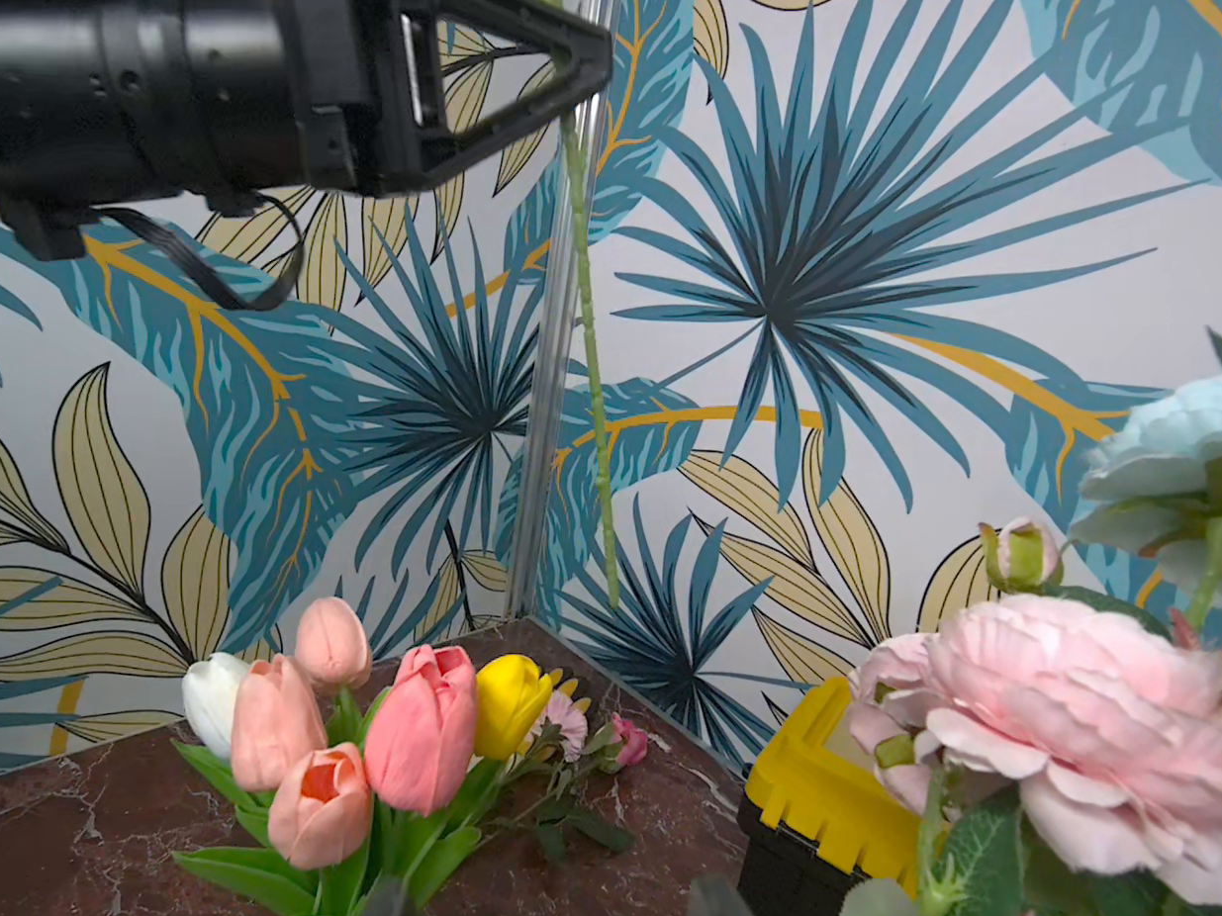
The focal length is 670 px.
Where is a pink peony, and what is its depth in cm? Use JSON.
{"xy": [1062, 700], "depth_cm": 15.1}
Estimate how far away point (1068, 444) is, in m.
0.539
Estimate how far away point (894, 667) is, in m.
0.209
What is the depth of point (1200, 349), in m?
0.477
